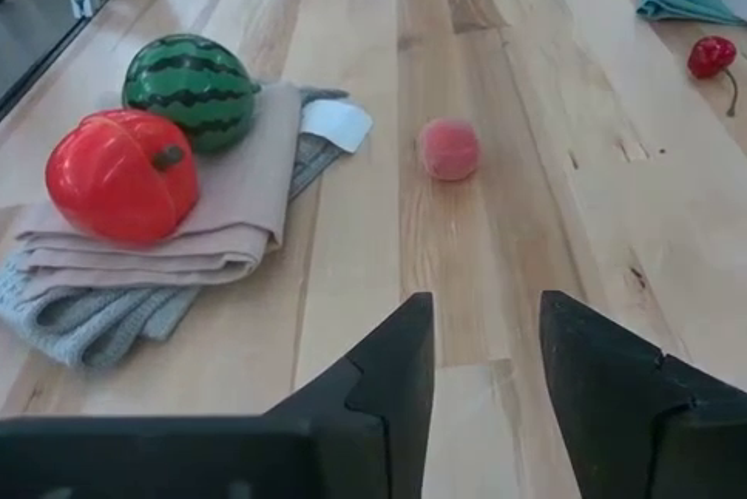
Quick one: the pink berry located at (449, 147) narrower than 0.05 m? (yes/no)

yes

The pink berry located at (449, 147) stays where it is. Does the folded cloth located at (99, 297) need to move up or down in the image to get there?

up

Taking the pink berry located at (449, 147) as the fixed target, in which direction, right or left, must the green striped melon located at (192, 88) travel within the frame?

right

quick one: in the image, would the folded cloth located at (99, 297) go down or up to get to the green striped melon located at (192, 88)?

up

To place the folded cloth located at (99, 297) at the pink berry located at (449, 147), which direction across the image would it travel, left or right?

right

Is the red tomato located at (121, 175) on the right-hand or left-hand side of the pink berry located at (449, 147) in this picture?

left

Ignoring horizontal offset, is the green striped melon located at (192, 88) down or up from the red tomato located at (121, 175) in the frame?

up

